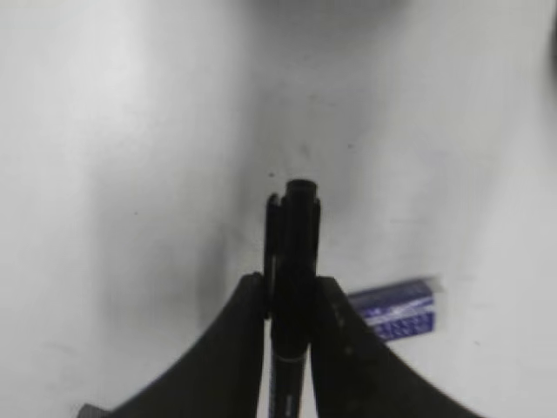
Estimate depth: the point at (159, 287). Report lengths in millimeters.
~159 mm
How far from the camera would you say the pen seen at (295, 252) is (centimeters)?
~10.8 cm
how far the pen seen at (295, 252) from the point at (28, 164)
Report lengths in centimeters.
~9.1 cm
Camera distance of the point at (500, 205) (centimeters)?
~16.6 cm
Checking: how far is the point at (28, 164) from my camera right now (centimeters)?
~13.6 cm
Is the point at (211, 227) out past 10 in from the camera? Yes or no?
no
